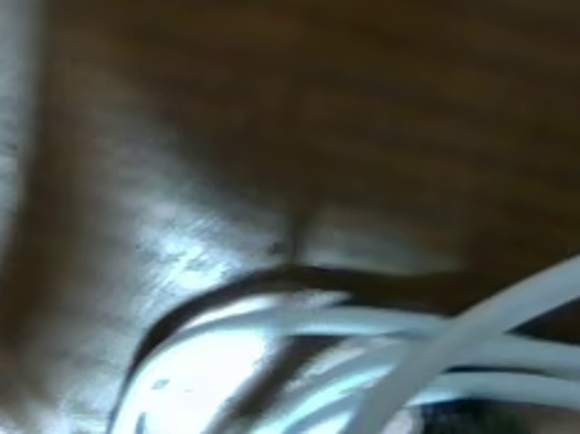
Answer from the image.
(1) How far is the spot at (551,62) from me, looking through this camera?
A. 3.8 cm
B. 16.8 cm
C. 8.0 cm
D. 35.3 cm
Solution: C
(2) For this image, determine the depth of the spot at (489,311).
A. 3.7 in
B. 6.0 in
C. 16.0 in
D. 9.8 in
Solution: A
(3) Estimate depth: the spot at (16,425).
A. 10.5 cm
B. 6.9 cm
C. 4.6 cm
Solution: A
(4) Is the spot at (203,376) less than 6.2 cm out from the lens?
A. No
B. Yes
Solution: A
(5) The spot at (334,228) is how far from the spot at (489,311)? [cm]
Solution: 2.0 cm.
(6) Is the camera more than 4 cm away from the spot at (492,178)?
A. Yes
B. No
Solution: A
